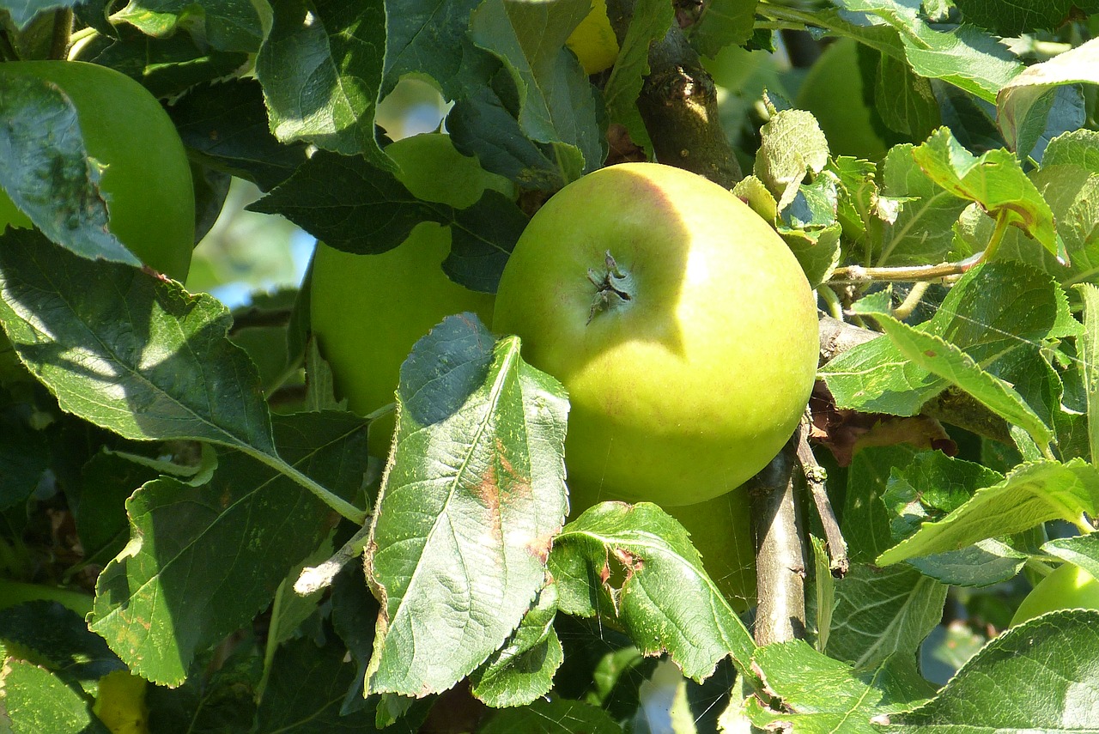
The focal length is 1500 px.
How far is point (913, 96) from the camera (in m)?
0.486
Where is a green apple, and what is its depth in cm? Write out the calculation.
Pixel: (662, 330)
Edges: (589, 176), (737, 486)
Size in pixels = sqrt((737 - 589)^2 + (486 - 176)^2) = 344 px
True size: about 7.7 cm
Depth = focal length * true size / size in pixels = 1500 * 7.7 / 344 = 33.6 cm
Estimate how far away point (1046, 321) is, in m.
0.349
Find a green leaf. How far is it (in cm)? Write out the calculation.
Pixel: (463, 506)
Edges: (423, 694), (493, 338)
Size in pixels = sqrt((493 - 423)^2 + (694 - 338)^2) = 363 px
True size: about 7.8 cm
Depth = focal length * true size / size in pixels = 1500 * 7.8 / 363 = 32.2 cm
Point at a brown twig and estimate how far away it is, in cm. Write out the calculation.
Pixel: (778, 552)
Edges: (780, 639), (787, 442)
Size in pixels = sqrt((787 - 780)^2 + (639 - 442)^2) = 197 px
True size: about 4.9 cm
Depth = focal length * true size / size in pixels = 1500 * 4.9 / 197 = 37.3 cm
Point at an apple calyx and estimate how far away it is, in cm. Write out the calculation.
Pixel: (609, 287)
Edges: (589, 323), (610, 251)
Size in pixels = sqrt((610 - 589)^2 + (323 - 251)^2) = 75 px
True size: about 1.7 cm
Depth = focal length * true size / size in pixels = 1500 * 1.7 / 75 = 34.0 cm
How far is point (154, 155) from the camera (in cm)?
35.3
